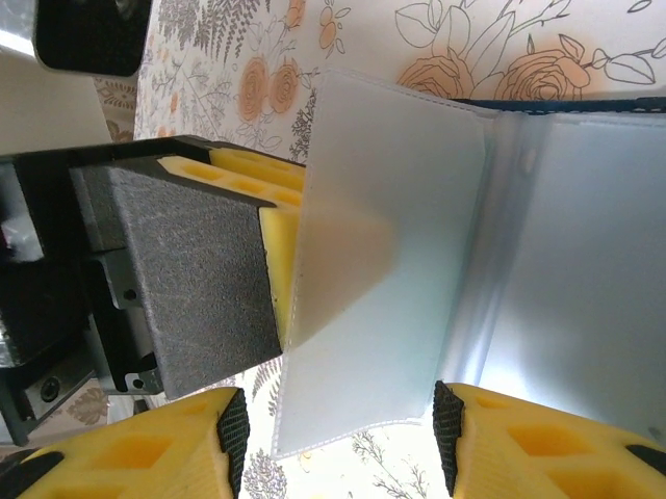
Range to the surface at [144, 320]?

10.8 cm.

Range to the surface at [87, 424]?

66.2 cm.

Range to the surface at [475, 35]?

12.8 cm.

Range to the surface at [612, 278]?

9.7 cm.

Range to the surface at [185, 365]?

9.6 cm.

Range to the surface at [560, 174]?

10.7 cm.

